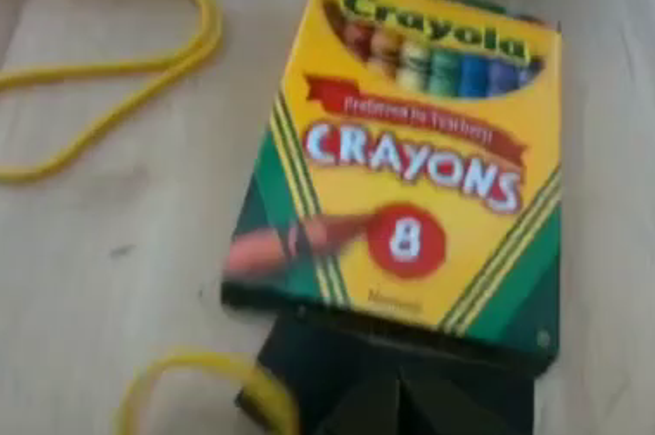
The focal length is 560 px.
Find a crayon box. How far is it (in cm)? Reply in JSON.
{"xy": [396, 235], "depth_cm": 11.8}
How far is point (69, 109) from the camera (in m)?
0.128
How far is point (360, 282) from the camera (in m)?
0.112
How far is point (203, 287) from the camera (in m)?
0.116
